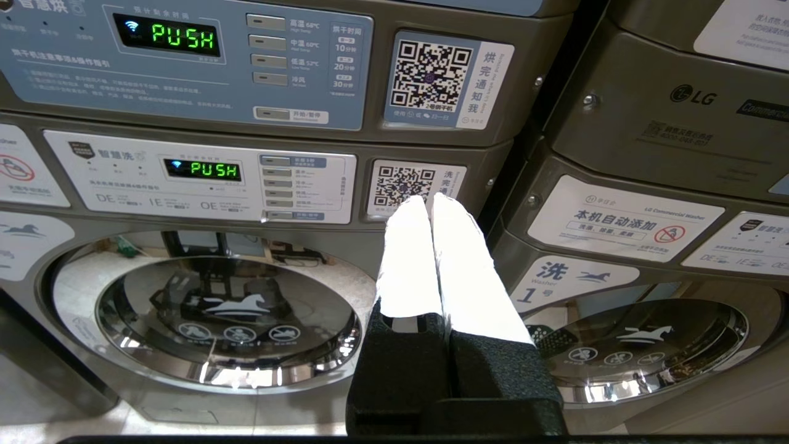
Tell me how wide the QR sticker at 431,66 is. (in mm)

roughly 62 millimetres

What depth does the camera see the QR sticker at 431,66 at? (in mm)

I'd say 336 millimetres.

